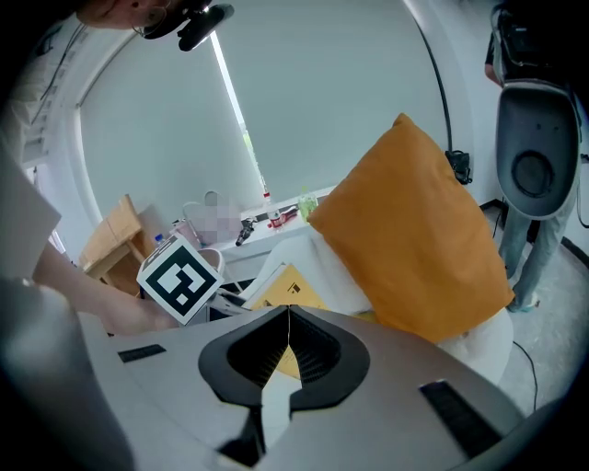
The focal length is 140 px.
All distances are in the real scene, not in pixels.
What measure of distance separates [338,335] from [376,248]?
0.26m

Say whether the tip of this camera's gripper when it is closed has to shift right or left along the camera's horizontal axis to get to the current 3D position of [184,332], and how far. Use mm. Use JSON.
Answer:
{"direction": "left", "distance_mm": 52}

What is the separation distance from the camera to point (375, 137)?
733mm

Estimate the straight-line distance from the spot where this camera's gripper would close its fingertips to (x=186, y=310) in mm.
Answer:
100

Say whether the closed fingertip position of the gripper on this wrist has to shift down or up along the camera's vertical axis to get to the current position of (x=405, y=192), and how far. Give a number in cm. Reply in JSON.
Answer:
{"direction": "up", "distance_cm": 13.7}

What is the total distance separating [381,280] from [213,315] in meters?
0.31

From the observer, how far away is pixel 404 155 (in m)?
0.21

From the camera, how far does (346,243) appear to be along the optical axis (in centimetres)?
32.1

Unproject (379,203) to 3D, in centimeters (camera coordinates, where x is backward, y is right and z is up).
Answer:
(-25.7, 17.9, 6.7)

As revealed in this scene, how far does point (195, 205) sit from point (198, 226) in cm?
14.1

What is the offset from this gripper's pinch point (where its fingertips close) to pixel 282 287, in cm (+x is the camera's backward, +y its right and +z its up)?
(-12.5, -1.0, -3.5)

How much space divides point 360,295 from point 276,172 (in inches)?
30.85

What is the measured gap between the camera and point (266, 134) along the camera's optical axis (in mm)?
703

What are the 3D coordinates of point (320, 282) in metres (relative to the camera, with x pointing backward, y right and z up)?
(-0.441, 0.092, -0.153)

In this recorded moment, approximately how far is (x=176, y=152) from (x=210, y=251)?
2.414 feet

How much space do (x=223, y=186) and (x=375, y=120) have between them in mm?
1127

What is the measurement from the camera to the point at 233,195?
92.5 cm

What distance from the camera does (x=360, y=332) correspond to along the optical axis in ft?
0.20

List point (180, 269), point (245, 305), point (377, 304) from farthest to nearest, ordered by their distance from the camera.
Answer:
point (377, 304)
point (245, 305)
point (180, 269)

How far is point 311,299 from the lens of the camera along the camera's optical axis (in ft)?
0.86

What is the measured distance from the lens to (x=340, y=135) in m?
0.73

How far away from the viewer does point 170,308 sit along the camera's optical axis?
9.9cm

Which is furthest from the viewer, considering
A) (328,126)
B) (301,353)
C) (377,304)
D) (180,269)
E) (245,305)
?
(328,126)

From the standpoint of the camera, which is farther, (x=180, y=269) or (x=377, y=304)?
(x=377, y=304)

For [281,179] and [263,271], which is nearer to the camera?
[263,271]

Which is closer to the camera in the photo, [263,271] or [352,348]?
[352,348]

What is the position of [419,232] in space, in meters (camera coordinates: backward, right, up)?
(-0.207, 0.234, 0.008)
